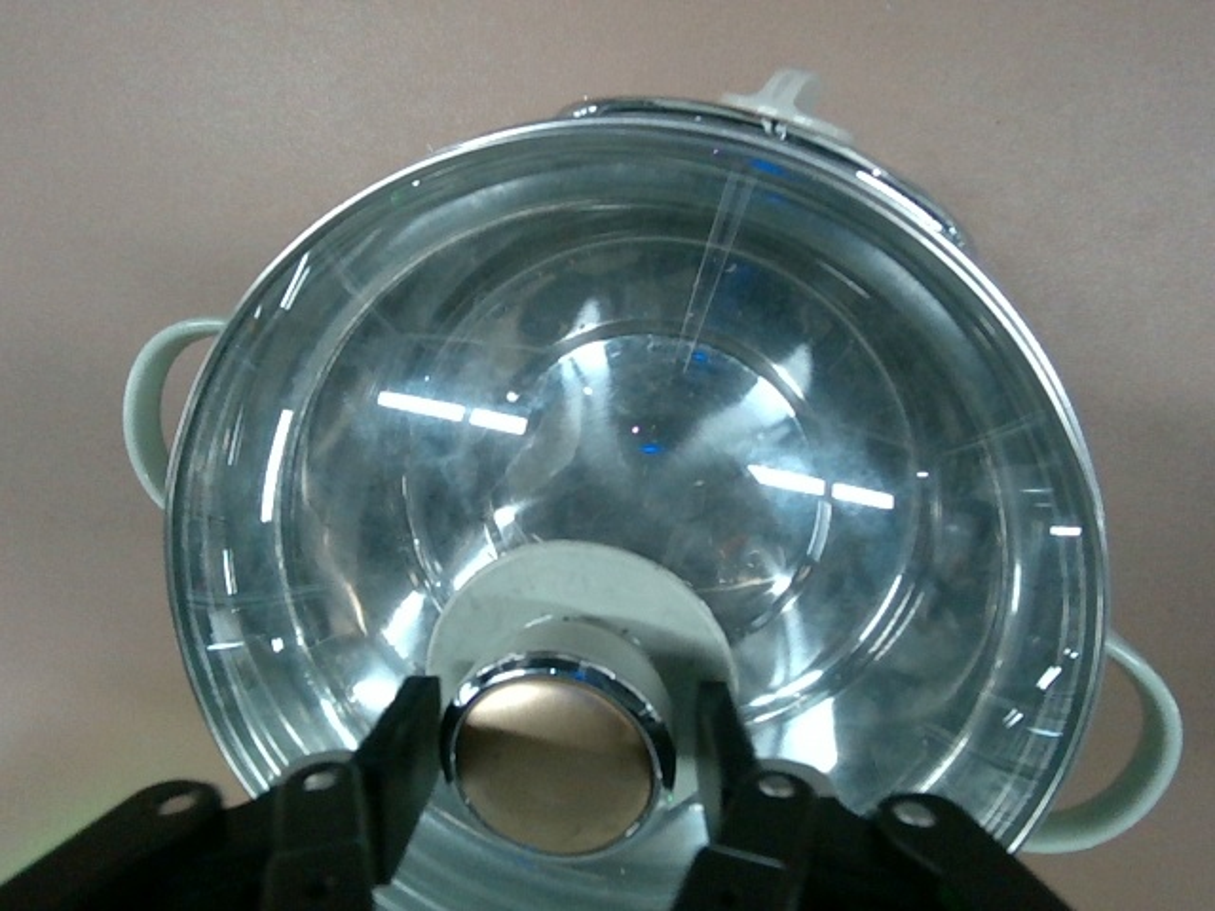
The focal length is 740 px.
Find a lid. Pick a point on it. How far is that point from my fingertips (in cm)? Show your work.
Where the fingertips would meet: at (567, 741), depth ≈ 16.4 cm
Lid: at (672, 336), depth ≈ 25.4 cm
Ahead = object depth - fingertip depth = 25.4 - 16.4 = 9.0 cm
Right of the fingertips ≈ 3.1 cm
Down from the fingertips ≈ -10.6 cm
Straight-line distance = √(ahead² + right² + down²) = √(9.0² + 3.1² + (-10.6)²) = 14.2 cm
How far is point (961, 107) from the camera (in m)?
0.262
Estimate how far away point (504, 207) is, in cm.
18.0
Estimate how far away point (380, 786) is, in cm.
12.1
